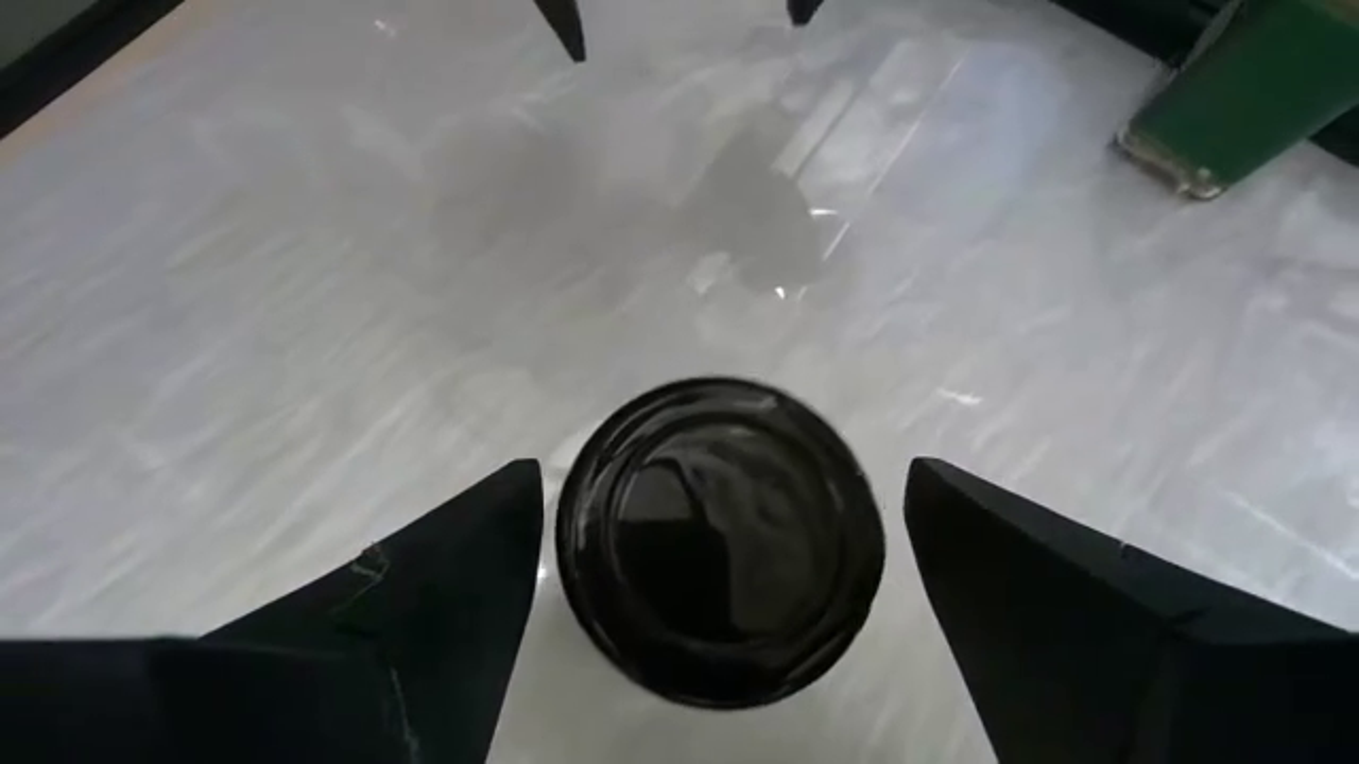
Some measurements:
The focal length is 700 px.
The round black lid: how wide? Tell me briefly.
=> About 44 mm, judging by the image.
